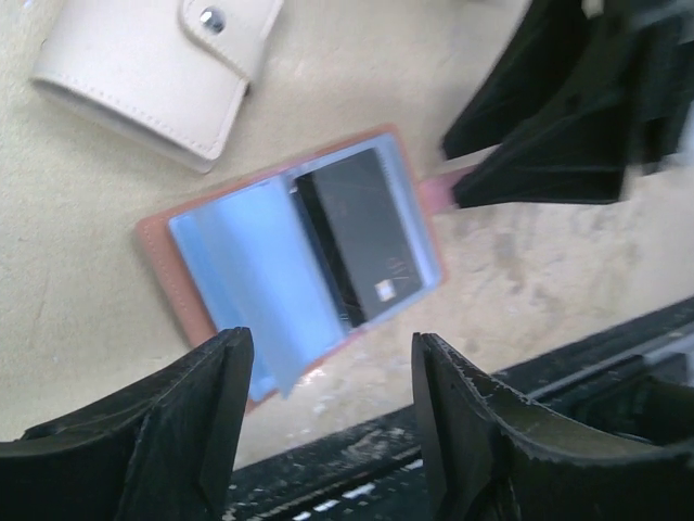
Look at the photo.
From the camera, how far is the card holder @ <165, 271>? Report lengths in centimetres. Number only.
20.7
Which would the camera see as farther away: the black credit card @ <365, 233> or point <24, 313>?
black credit card @ <365, 233>
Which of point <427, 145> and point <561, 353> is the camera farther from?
point <561, 353>
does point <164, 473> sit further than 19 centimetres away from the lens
no
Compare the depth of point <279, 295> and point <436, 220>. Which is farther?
point <436, 220>
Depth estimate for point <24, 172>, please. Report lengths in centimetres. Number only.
18.6
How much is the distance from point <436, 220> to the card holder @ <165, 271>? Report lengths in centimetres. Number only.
17.1
